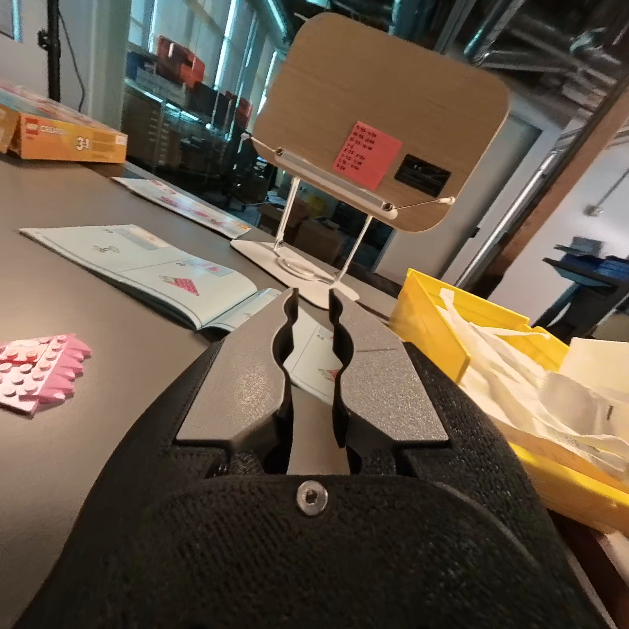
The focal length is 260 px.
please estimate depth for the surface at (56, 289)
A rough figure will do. About 21 cm from the camera.
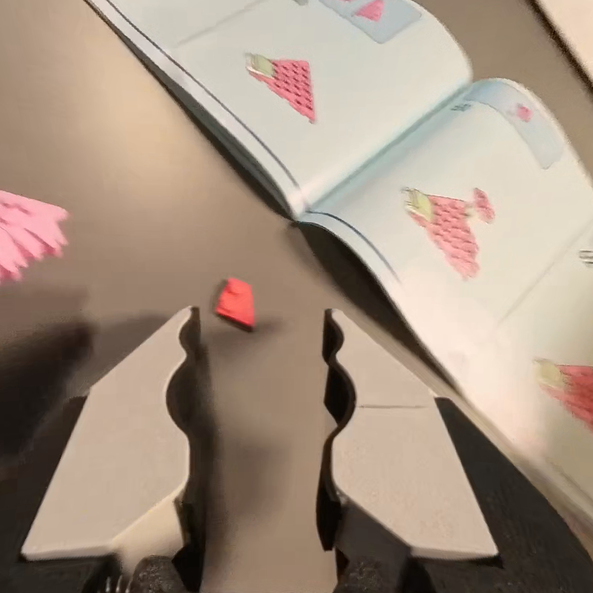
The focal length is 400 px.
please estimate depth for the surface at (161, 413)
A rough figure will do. About 8 cm from the camera.
